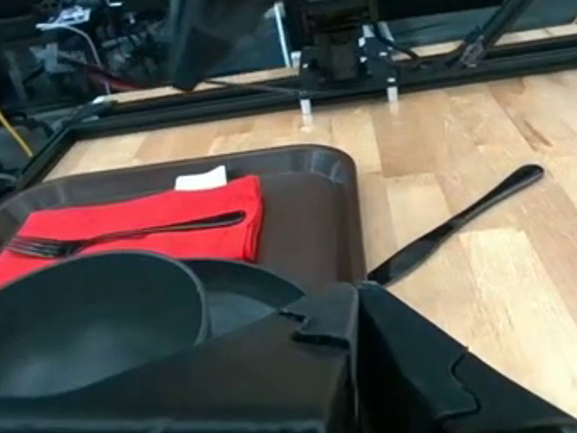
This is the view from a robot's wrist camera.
**Question:** In this image, which is closer: the point at <290, 132> or the point at <459, 259>?
**Answer:** The point at <459, 259>.

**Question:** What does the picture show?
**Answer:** A black gripper is over a wooden table with a black knife on it, next to a dark tray holding a black bowl, a plate and a black fork on a red napkin.

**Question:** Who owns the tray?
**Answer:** I can't tell from the photo who owns it.

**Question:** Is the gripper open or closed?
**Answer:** It looks closed.

**Question:** ok so the knife at <457, 220> and the point at <104, 281>, which one is further away from the camera in this shot
**Answer:** The knife at <457, 220>.

**Question:** which of the point at <488, 234> and the point at <410, 425> does the camera see from farther away
**Answer:** The point at <488, 234>.

